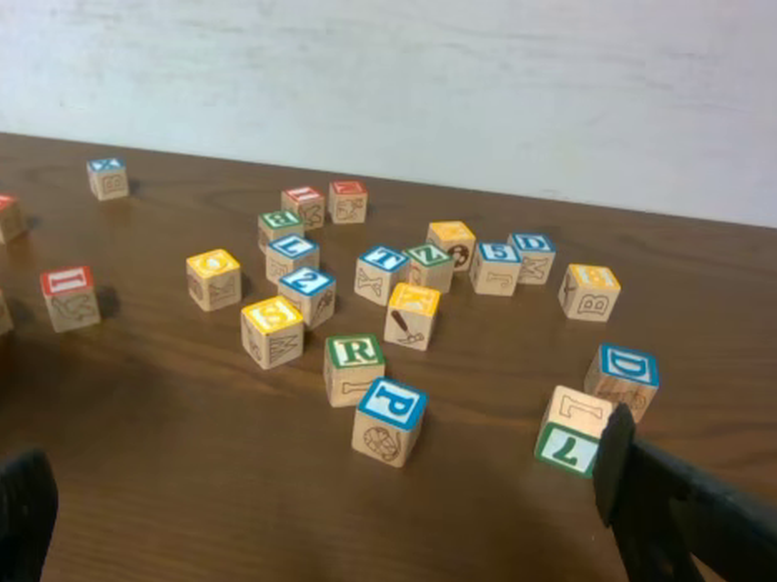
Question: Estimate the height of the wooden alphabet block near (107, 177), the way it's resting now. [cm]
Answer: 3.3 centimetres

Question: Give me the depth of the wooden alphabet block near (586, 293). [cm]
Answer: 38.9 centimetres

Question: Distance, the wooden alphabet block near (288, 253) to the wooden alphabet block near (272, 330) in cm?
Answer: 9.2 centimetres

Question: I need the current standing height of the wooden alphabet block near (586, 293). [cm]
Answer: 3.2 centimetres

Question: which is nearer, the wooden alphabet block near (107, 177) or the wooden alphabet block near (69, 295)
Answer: The wooden alphabet block near (69, 295)

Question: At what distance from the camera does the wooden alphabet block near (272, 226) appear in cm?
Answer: 43.4 centimetres

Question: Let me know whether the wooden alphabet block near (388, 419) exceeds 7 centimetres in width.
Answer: No

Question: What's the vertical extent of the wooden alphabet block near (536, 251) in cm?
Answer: 3.3 centimetres

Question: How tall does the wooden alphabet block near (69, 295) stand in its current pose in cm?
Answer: 3.2 centimetres

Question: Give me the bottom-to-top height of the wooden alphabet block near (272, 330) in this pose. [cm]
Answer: 3.2 centimetres

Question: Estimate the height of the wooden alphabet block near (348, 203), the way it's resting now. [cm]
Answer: 3.1 centimetres

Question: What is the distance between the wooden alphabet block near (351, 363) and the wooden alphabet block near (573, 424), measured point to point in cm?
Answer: 11.9 centimetres

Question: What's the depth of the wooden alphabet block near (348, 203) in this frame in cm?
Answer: 50.0 centimetres

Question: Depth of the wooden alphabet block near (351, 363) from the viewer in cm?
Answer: 30.4 centimetres

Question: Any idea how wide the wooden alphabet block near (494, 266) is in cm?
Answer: 3.7 centimetres

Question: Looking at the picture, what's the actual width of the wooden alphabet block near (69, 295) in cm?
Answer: 2.9 centimetres

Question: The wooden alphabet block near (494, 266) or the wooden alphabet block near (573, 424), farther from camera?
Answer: The wooden alphabet block near (494, 266)

